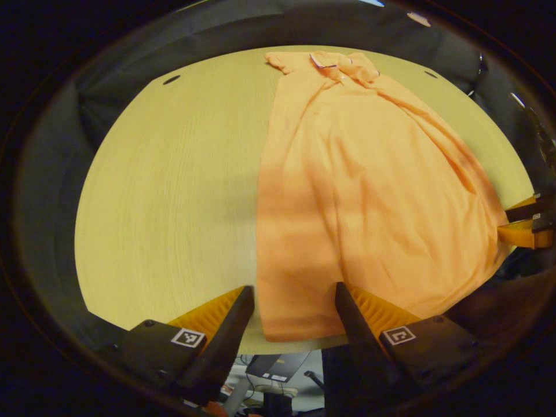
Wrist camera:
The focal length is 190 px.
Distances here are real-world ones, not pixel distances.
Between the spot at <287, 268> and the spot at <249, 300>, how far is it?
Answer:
4.3 centimeters.
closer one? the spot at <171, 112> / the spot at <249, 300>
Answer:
The spot at <249, 300>.
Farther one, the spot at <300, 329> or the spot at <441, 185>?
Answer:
The spot at <441, 185>.
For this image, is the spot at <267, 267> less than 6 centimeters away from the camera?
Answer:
Nope.
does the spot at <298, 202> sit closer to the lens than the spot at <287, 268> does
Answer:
Nope.
